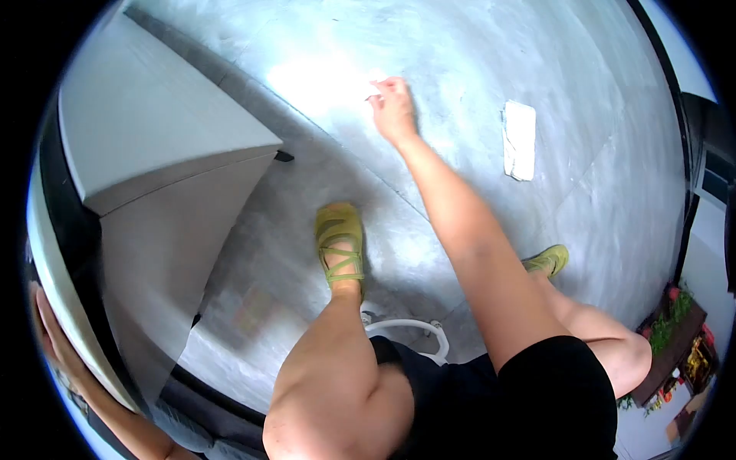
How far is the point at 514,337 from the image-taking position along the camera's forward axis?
7.19 inches

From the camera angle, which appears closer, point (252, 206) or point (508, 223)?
point (252, 206)

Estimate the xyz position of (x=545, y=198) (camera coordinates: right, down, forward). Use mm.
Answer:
(404, -100, 484)

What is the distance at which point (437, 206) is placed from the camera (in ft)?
1.02

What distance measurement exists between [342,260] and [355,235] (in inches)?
2.24

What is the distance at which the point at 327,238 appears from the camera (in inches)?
17.89

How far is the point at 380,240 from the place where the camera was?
50.2cm

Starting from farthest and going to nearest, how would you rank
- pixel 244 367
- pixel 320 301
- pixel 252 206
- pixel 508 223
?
pixel 244 367
pixel 320 301
pixel 508 223
pixel 252 206

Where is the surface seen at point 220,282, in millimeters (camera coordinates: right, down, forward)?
(-475, 127, 548)

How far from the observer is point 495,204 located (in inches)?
19.05

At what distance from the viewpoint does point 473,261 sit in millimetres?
264

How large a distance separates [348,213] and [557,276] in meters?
0.67

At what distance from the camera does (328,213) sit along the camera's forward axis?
0.43m

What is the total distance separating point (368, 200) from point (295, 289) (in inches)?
11.51

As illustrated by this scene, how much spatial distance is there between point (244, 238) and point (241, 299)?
0.21m

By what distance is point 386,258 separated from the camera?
1.717ft

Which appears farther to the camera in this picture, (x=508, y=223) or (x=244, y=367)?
(x=244, y=367)

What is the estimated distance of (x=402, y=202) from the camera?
473 mm

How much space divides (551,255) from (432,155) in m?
0.45

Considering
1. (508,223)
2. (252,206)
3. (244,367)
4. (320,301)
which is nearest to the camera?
(252,206)

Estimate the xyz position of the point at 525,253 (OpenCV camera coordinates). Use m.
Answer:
(0.376, 0.040, 0.545)

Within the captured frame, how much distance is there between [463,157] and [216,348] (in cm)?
103.0
